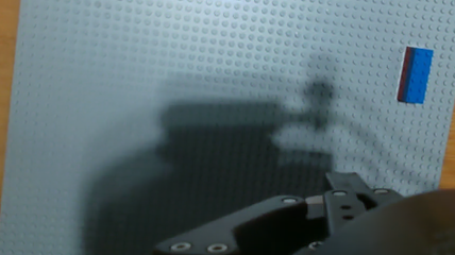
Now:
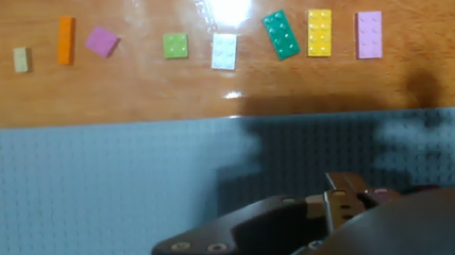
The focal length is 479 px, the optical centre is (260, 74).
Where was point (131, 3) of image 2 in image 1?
out of view
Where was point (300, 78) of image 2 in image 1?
out of view
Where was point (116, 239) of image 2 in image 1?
[160, 41]
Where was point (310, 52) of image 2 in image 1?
out of view
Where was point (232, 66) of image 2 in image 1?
out of view
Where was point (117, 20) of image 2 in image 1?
out of view
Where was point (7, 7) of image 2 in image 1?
out of view
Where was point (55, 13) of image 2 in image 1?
out of view
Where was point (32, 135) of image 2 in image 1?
out of view
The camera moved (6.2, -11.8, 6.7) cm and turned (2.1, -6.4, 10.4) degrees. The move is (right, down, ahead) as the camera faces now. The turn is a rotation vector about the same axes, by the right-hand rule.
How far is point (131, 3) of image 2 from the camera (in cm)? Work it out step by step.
Match in image 1: out of view, so can't triangulate
Depth: about 33.5 cm
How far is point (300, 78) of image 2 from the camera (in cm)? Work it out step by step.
Match in image 1: out of view, so can't triangulate
Depth: about 34.4 cm
